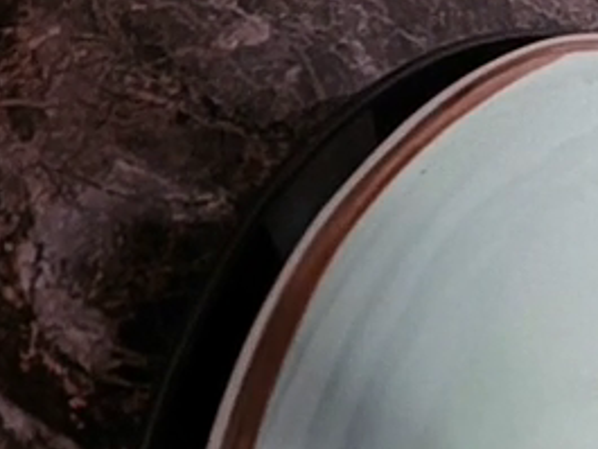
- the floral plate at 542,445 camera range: 13.0 cm.
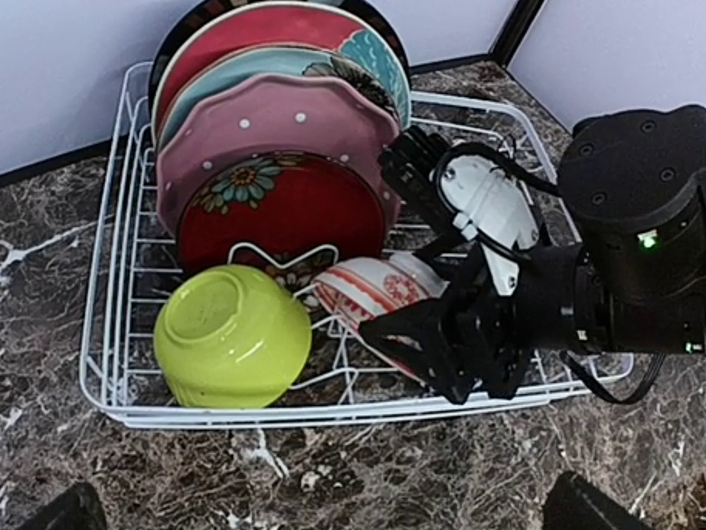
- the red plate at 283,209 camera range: 38.4 cm.
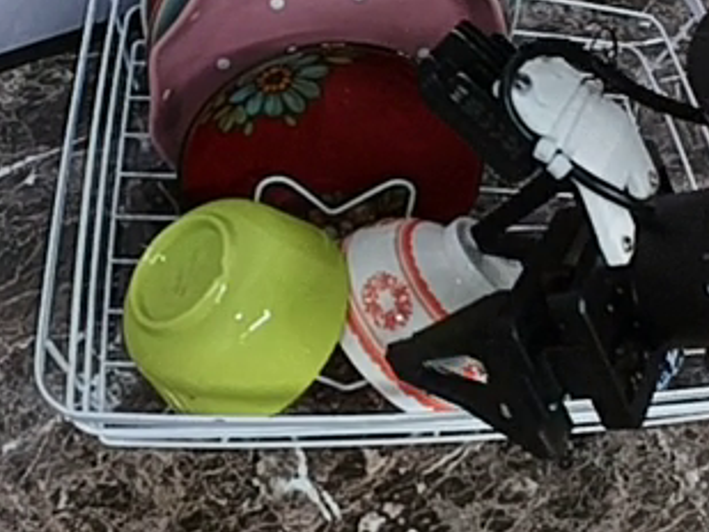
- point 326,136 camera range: 39.2 cm.
